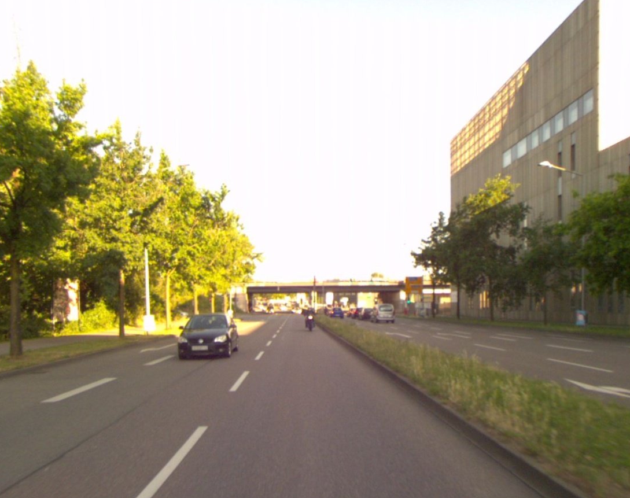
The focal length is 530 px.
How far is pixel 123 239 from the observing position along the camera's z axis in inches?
948

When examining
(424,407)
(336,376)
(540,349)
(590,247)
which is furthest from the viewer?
(590,247)

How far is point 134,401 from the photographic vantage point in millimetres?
9365

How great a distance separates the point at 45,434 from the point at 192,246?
29.0m

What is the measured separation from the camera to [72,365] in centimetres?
1605

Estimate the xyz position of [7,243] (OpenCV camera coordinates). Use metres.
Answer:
(-9.54, -0.10, 16.30)

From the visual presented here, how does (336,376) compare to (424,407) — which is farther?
(336,376)

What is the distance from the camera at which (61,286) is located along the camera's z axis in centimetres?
3401

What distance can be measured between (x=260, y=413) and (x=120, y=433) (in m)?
2.12

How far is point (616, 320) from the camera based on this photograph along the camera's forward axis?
39.8 metres

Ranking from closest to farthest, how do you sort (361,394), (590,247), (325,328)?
1. (361,394)
2. (590,247)
3. (325,328)

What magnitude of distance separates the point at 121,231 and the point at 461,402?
2257cm

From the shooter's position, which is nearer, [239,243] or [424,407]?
[424,407]

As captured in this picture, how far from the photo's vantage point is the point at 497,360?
14.2 m

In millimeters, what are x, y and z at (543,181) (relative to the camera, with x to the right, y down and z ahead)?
(22173, -6188, 52873)

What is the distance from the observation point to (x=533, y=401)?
6.92 m

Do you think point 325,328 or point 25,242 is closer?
point 25,242

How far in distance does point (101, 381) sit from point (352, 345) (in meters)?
8.88

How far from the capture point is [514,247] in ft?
163

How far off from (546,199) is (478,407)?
5007 cm

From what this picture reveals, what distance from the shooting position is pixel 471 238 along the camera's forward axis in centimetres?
4680

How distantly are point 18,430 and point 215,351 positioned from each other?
859 centimetres

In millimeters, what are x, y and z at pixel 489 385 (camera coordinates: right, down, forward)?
(2734, 2162, 8099)
